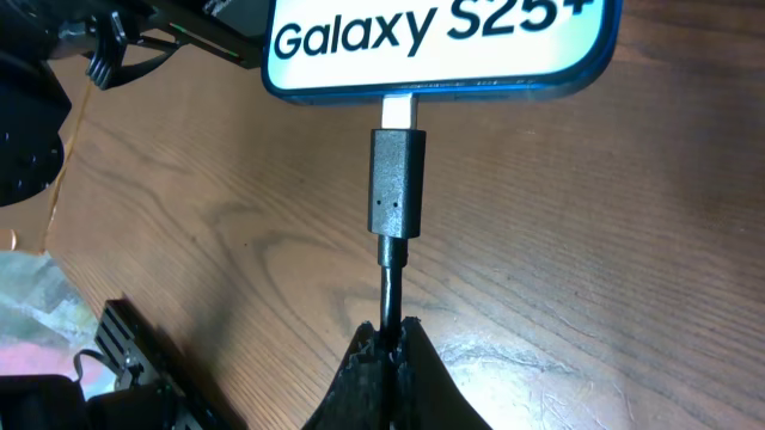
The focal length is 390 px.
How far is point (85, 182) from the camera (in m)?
0.662
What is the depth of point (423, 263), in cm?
28.1
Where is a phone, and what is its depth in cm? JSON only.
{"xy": [354, 49], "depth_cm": 8.2}
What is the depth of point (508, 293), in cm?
24.5
